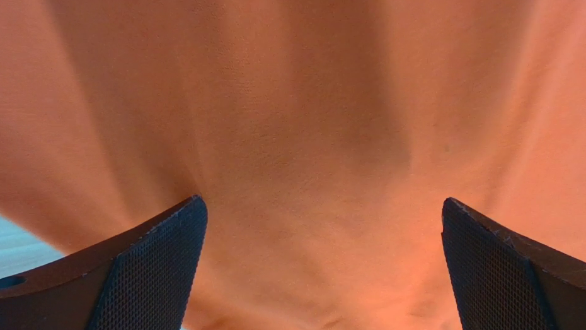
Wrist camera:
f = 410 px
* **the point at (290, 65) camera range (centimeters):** 14
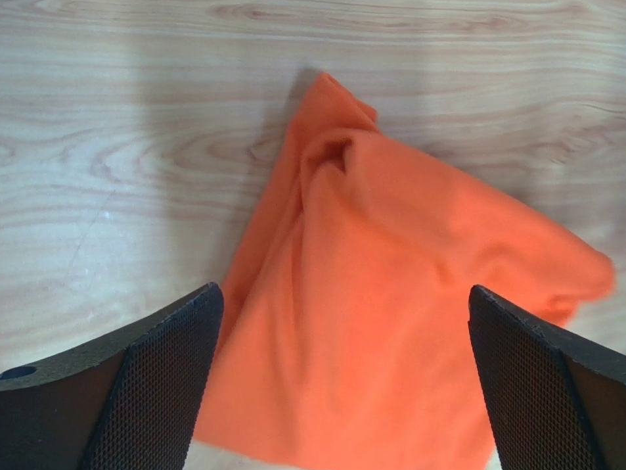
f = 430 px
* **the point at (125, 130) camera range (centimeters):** 21
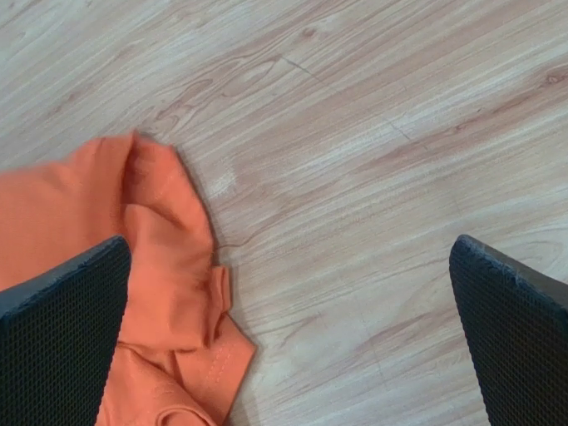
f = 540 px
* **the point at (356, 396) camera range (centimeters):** 29
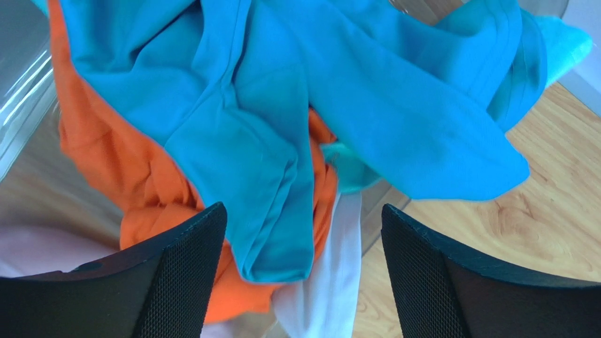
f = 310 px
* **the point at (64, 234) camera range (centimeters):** 25
